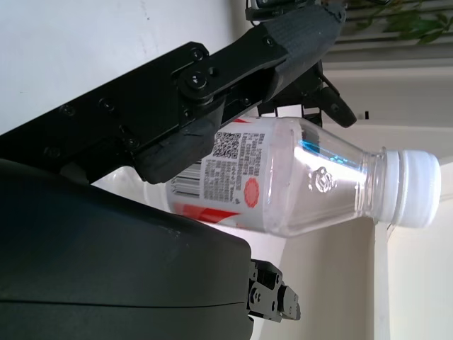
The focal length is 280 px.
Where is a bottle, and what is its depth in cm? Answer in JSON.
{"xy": [324, 171], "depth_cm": 10.9}
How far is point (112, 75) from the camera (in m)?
0.174
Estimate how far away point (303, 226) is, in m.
0.115
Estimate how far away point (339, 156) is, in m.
0.111
